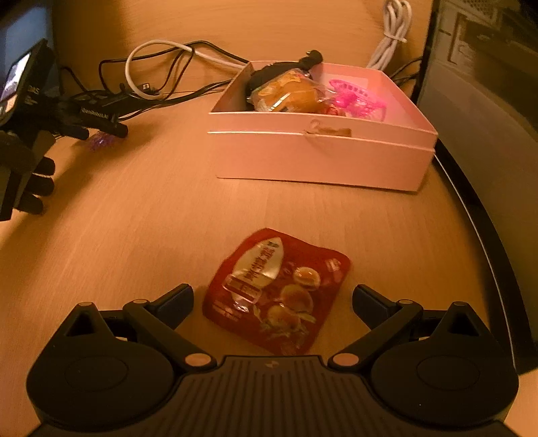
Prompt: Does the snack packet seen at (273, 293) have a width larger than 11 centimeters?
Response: No.

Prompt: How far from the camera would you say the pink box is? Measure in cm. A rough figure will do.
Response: 20

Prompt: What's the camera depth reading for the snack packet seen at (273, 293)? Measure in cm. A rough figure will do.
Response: 15

